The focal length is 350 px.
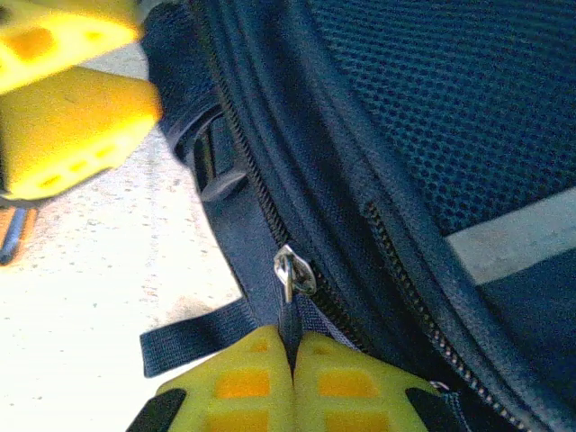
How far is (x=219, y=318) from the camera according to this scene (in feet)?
0.72

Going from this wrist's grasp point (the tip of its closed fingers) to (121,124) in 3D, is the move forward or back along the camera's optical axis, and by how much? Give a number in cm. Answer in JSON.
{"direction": "forward", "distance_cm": 4.3}

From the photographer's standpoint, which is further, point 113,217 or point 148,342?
point 113,217

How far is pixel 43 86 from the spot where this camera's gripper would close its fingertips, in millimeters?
133

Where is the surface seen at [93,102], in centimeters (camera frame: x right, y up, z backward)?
(-7.6, 4.5, -13.5)

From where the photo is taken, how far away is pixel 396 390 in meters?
0.06

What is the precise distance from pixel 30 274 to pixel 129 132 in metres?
0.21

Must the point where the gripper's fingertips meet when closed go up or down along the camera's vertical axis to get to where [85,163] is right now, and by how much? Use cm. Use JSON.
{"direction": "up", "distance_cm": 5.7}

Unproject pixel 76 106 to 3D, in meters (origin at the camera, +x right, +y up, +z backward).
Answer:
(-0.082, 0.043, -0.133)

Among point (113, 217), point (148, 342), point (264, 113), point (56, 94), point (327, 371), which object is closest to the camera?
point (327, 371)

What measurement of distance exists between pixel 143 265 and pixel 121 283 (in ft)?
0.07

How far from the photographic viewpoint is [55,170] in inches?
5.09

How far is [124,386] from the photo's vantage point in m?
0.23

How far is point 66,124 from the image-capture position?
13.1 cm

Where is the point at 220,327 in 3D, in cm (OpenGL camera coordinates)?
(-4.3, -6.7, -21.8)

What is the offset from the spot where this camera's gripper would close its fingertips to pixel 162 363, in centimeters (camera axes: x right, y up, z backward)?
(-8.1, -5.5, -12.6)

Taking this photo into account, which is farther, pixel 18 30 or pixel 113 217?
pixel 113 217

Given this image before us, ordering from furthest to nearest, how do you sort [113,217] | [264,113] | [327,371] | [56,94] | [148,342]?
[113,217]
[148,342]
[56,94]
[264,113]
[327,371]

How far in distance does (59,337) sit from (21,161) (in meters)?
0.18

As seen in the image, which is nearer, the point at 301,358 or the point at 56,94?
the point at 301,358

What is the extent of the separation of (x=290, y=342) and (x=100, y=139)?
107mm

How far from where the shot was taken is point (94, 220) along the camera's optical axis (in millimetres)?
264

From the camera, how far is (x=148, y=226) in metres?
0.25

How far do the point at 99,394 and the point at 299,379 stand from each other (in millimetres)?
227

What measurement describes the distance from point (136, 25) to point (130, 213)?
184 mm

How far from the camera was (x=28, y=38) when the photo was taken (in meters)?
0.08

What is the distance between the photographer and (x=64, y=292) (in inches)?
10.16
